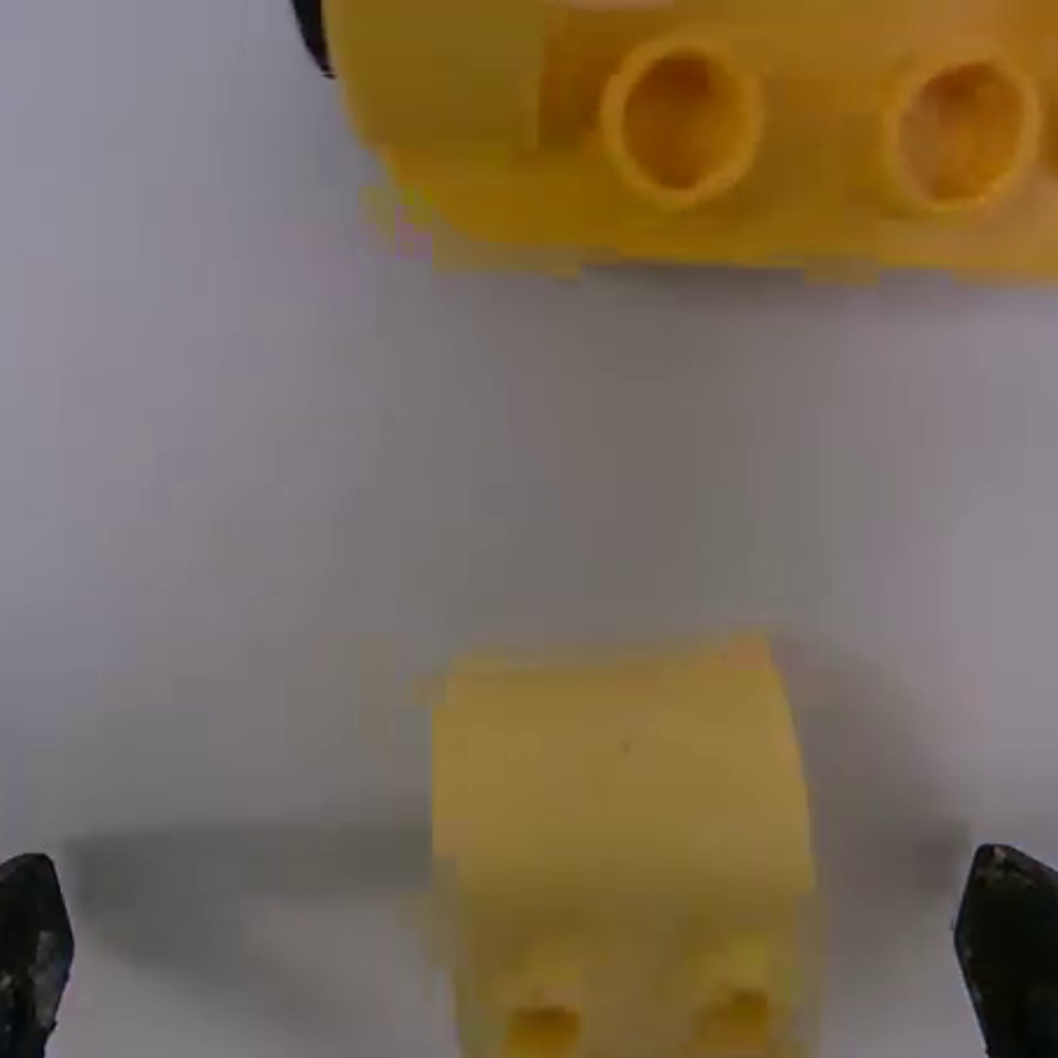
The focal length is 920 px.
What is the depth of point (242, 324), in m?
0.078
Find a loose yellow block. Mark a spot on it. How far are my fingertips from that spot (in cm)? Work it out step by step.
Where the fingertips would meet: at (516, 903), depth: about 9.5 cm
Loose yellow block: at (622, 780), depth: about 7.4 cm
Ahead = object depth - fingertip depth = 7.4 - 9.5 = -2.1 cm
Right of the fingertips: about 0.8 cm
Down from the fingertips: about -1.8 cm
Distance = sqrt(ahead^2 + right^2 + down^2) = sqrt((-2.1)^2 + 0.8^2 + (-1.8)^2) = 2.9 cm
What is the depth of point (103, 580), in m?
0.086
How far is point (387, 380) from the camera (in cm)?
7.9
